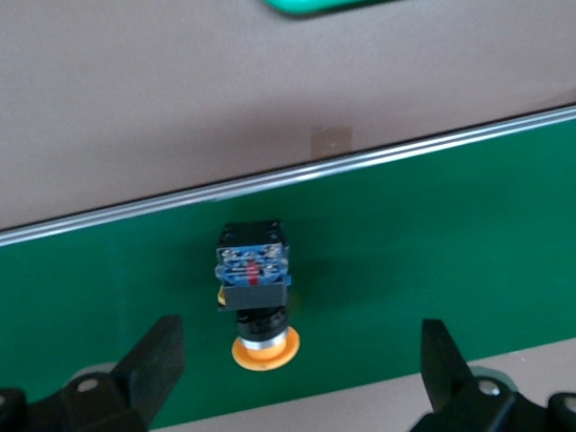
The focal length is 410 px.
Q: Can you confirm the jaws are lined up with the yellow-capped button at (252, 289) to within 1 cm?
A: no
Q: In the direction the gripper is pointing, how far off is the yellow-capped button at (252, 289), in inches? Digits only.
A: 1.1
